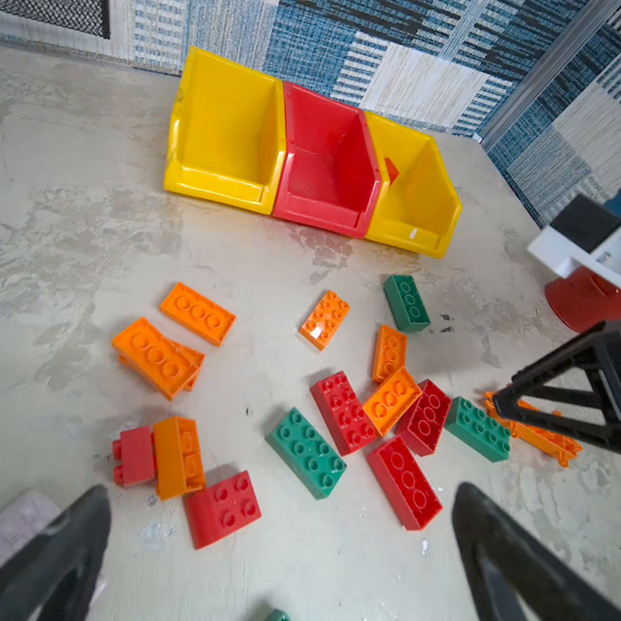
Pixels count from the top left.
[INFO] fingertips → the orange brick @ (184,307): 25.1 cm
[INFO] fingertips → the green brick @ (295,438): 20.5 cm
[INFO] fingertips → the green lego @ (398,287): 36.6 cm
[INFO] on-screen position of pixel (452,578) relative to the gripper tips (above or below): below
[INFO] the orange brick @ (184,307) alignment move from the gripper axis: 8.6 cm left, 6.3 cm down
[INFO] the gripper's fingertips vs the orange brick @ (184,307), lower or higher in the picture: lower
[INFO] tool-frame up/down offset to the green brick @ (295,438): 13.9 cm down
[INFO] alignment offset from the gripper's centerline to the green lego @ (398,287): 14.9 cm right, 9.0 cm down
